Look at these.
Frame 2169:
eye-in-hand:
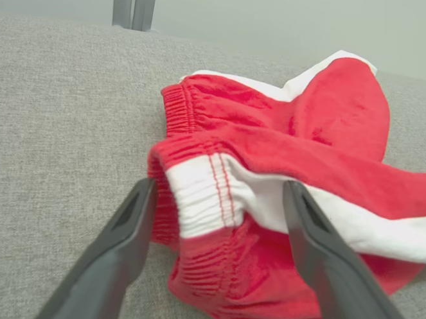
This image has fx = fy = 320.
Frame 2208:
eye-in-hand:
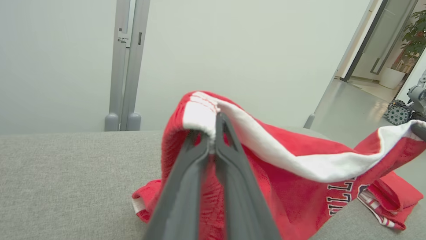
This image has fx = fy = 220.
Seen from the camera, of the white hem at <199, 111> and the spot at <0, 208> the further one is the spot at <0, 208>.
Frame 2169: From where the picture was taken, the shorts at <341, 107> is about 24.3 centimeters away.
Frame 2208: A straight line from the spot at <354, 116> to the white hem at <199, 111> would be 276.7 centimeters long.
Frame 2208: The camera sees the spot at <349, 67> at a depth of 384.6 centimeters.
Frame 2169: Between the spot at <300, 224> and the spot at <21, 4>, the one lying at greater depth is the spot at <21, 4>.
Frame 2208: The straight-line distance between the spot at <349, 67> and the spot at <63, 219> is 458.3 centimeters.
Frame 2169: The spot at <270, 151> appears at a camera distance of 11.1 centimeters.
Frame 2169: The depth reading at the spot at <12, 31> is 26.2 centimeters.
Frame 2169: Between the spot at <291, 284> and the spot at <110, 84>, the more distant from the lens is the spot at <110, 84>.
